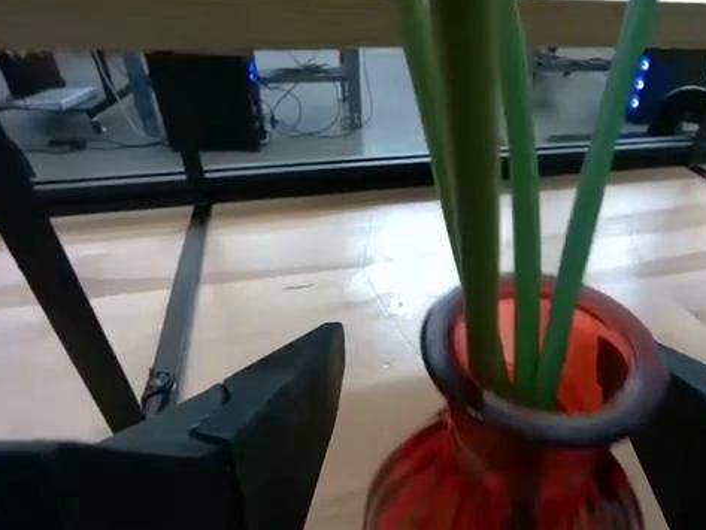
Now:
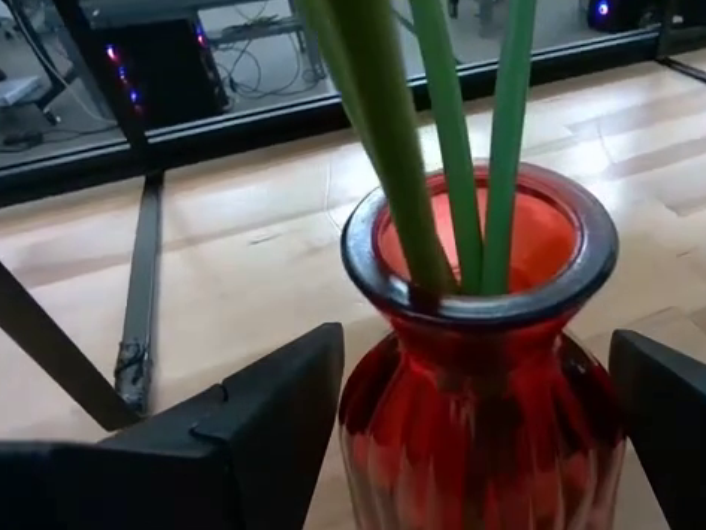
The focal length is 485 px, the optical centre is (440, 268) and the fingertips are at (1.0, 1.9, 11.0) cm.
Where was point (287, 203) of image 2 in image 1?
[325, 254]
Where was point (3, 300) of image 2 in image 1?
[62, 302]
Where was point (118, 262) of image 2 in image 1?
[160, 286]
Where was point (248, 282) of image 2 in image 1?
[280, 327]
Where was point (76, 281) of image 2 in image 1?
[119, 299]
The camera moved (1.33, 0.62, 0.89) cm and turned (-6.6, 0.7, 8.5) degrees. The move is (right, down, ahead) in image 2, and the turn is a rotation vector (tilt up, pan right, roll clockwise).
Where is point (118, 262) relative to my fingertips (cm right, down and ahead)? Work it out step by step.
In image 1: (160, 286)
Lens distortion: small
Without the rotation = (160, 286) rotated by (6.6, -0.7, -8.5) degrees = (154, 272)
Shift in x = 154 - 118 = 36 px
Pixels from centre = 154 - 440 = -286 px
Depth = (focal length × move right - pixels from centre × move ahead) / shift = (485 × 1.33 - (-286) × 0.89) / 36 = (645.05 - (-254.54)) / 36 = 899.59 / 36 = 25.0 cm
Right of the camera ≈ -16.8 cm
Down from the camera ≈ -0.3 cm
From the fingertips = (right, down, depth) - fingertips = (-16.8, -0.3, 25.0) - (1.0, 1.9, 11.0) = (-17.8, -2.2, 14.0) cm
Between the fingers? no
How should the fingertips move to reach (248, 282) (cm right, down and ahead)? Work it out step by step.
In image 1: (280, 327)
Lens distortion: small
Without the rotation = (280, 327) rotated by (6.6, -0.7, -8.5) degrees = (281, 294)
Shift in x = 281 - 248 = 33 px
Pixels from centre = 281 - 440 = -159 px
Depth = (focal length × move right - pixels from centre × move ahead) / shift = (485 × 1.33 - (-159) × 0.89) / 33 = (645.05 - (-141.51)) / 33 = 786.56 / 33 = 23.8 cm
Right of the camera = (x - centre x) × depth / focal length = (248 - 440) × 23.8 / 485 = -9.4 cm
Down from the camera = (y - centre y) × depth / focal length = (282 - 268) × 23.8 / 485 = 0.7 cm
From the fingertips = (right, down, depth) - fingertips = (-9.4, 0.7, 23.8) - (1.0, 1.9, 11.0) = (-10.4, -1.2, 12.8) cm
Between the fingers? no
